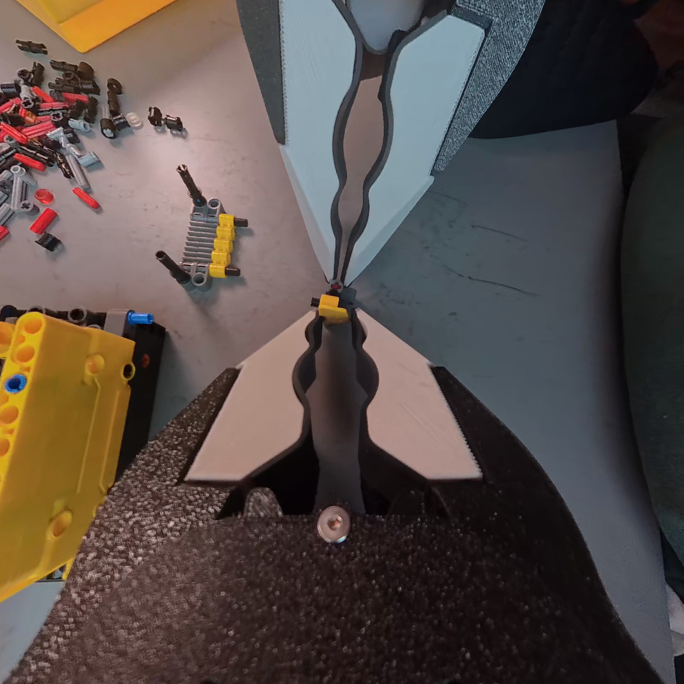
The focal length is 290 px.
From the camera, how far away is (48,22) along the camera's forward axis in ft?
0.616

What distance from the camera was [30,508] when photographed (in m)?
0.078

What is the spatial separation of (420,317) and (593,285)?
0.115 meters

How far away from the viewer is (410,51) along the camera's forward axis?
9.2 centimetres

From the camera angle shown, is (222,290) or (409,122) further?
(222,290)

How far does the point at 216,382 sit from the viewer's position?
0.297 ft

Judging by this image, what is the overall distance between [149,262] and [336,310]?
4.67 inches

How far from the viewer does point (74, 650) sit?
40 mm

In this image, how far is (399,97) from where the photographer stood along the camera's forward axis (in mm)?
99

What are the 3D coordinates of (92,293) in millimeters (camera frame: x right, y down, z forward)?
(-136, -26, 157)

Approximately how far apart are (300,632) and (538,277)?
20.6 cm

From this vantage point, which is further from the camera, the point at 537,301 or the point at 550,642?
the point at 537,301

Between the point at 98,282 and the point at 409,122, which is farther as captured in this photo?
the point at 98,282

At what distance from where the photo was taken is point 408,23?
0.337 ft

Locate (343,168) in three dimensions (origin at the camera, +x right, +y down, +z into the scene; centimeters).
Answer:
(0.1, -7.2, 12.0)

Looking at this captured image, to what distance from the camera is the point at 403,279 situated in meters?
0.173

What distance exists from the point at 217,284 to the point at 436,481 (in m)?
0.151
